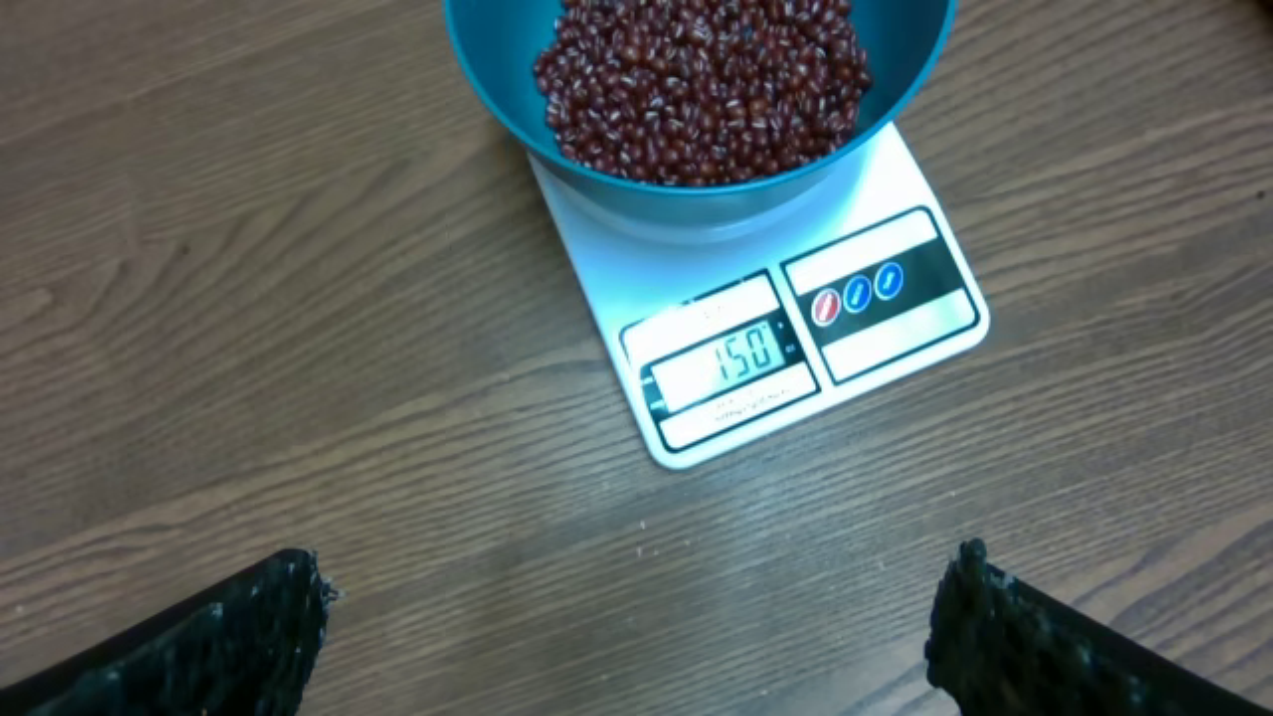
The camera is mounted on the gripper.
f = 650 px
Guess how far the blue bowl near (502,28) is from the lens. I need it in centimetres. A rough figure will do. 24 centimetres
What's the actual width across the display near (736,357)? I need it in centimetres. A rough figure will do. 2 centimetres
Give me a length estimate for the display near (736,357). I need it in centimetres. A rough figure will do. 5 centimetres
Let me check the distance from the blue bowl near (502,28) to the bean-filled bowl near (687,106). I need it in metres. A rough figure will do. 0.08 metres
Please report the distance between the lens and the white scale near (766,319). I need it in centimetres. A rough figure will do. 27 centimetres
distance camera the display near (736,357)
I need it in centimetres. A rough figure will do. 27 centimetres
